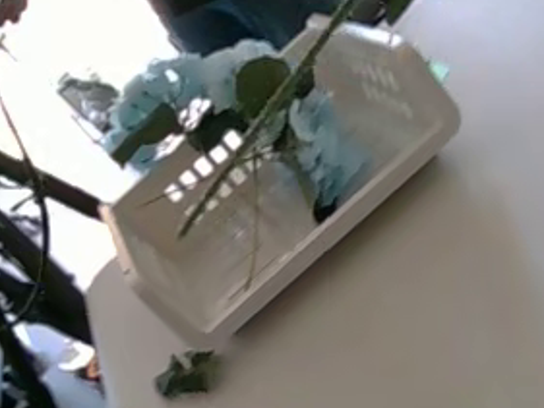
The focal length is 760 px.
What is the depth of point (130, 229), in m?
0.933
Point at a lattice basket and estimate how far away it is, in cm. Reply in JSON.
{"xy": [258, 236], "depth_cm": 88.9}
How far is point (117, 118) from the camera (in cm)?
93.2
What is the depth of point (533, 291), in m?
0.596
